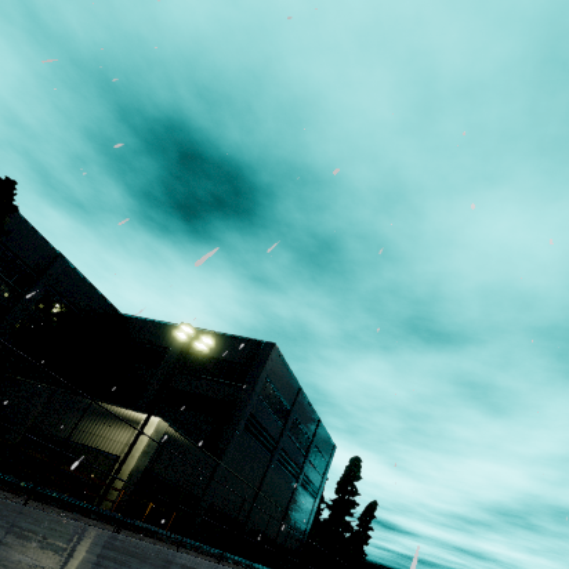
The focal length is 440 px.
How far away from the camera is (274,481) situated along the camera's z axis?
3912 cm

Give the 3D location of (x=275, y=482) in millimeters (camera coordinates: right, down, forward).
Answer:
(-689, 18513, 39420)

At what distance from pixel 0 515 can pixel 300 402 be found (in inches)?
1535

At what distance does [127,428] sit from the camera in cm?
2531

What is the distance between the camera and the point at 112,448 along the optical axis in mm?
24784

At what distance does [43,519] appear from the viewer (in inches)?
239

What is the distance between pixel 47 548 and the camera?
3.55 m

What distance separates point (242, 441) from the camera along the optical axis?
33.4 meters

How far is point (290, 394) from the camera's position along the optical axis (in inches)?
1579

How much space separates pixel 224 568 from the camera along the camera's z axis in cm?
1114

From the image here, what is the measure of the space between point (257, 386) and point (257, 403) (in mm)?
1798

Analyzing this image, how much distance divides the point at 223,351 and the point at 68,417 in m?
12.7

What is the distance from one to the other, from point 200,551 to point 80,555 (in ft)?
41.2

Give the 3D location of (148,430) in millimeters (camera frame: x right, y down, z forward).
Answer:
(-7207, 8150, 24571)

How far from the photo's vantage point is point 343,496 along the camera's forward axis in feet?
216

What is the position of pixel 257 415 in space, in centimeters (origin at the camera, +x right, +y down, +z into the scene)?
(-197, 1072, 3501)

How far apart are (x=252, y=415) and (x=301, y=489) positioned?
662 inches
